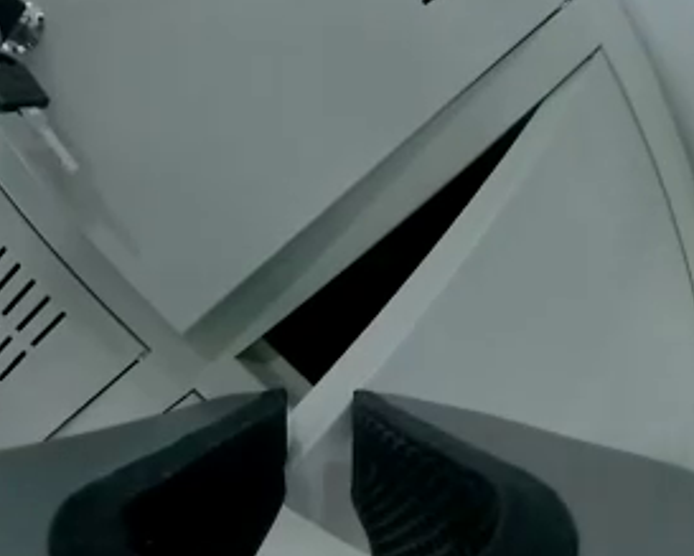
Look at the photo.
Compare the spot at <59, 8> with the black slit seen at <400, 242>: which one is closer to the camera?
The spot at <59, 8>
